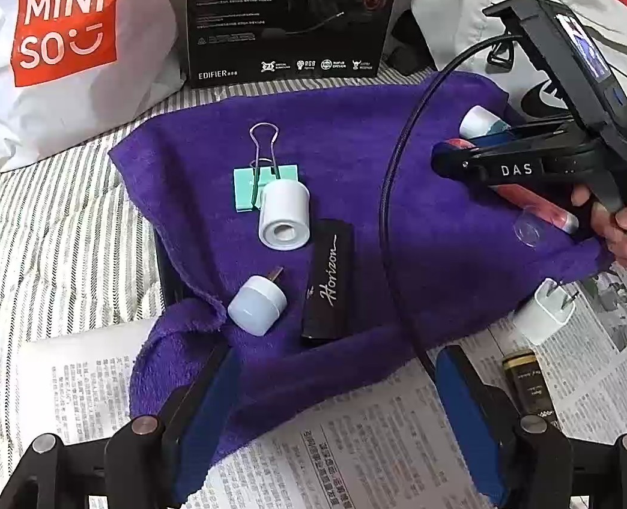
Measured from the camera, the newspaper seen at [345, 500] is one hundred thirty-eight millimetres away.
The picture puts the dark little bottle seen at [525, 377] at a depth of one hundred sixty-nine millimetres.
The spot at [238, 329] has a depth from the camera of one hundred eighty millimetres.
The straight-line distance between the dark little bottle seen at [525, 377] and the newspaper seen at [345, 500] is one hundred fourteen millimetres.
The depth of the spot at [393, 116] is three hundred eight millimetres.
